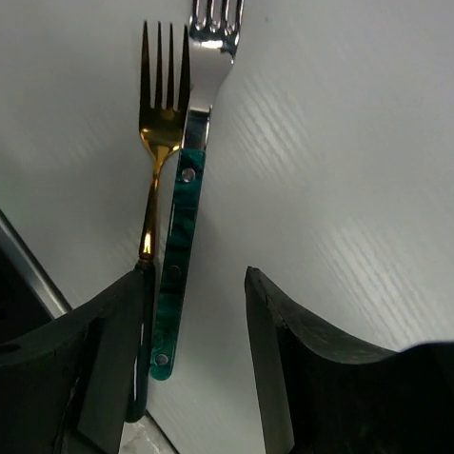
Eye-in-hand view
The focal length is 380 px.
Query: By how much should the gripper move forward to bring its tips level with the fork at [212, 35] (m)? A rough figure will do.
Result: 0.10
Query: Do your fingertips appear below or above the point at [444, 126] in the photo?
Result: below
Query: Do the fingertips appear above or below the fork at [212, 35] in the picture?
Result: below
